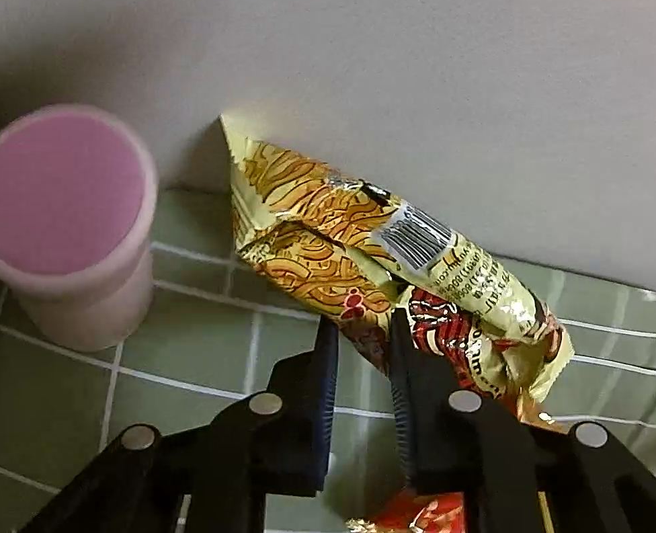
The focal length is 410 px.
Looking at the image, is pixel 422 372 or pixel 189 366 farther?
pixel 189 366

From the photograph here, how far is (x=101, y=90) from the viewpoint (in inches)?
4.22

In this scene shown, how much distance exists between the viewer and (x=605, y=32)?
0.07 meters

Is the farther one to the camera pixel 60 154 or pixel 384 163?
pixel 384 163

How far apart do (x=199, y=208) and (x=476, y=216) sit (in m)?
0.11

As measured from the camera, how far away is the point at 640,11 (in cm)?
6.4

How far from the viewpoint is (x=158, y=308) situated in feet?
0.46

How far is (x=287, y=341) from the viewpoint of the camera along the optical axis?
15.3cm

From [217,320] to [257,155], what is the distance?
6.2cm

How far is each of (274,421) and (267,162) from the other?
74 mm

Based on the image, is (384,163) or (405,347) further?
(384,163)

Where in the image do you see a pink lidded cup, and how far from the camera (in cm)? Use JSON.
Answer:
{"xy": [65, 228], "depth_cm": 7.4}

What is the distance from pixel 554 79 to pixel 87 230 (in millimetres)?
120

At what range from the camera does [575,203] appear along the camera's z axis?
0.452 feet

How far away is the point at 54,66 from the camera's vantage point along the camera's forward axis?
0.320 feet

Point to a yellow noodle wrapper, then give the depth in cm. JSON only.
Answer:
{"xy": [364, 234], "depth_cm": 11.3}

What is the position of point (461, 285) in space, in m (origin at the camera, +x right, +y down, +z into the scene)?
(0.038, 0.006, 0.115)

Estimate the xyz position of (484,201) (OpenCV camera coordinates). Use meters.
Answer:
(0.058, -0.023, 0.144)

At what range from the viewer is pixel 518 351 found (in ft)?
0.41

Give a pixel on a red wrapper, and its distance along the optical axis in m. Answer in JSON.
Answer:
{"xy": [418, 527], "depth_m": 0.120}
